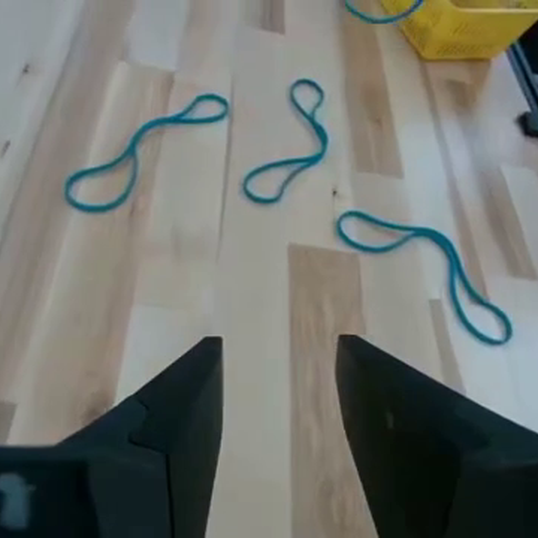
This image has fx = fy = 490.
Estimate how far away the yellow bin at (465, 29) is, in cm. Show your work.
Physical size ~ 10.5 cm
Opposite edges: (402, 29), (525, 29)
Size in pixels = 525 - 402 = 123 px
Depth = focal length * physical size / size in pixels = 490 * 10.5 / 123 = 41.8 cm
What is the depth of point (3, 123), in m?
0.310
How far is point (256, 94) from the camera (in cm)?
37.3
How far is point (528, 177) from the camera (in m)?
0.385
